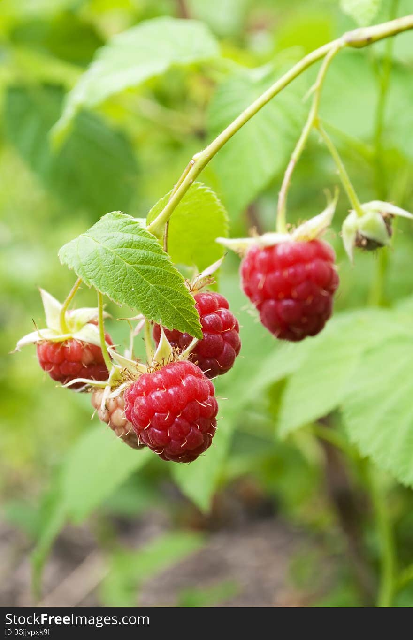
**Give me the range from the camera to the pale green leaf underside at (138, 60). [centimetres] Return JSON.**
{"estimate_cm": 32}

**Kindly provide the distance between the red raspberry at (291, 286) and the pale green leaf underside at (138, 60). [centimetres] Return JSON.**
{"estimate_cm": 14}

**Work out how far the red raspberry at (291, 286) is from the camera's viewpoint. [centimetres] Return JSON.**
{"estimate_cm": 20}

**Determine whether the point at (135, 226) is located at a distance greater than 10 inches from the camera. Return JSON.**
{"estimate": false}

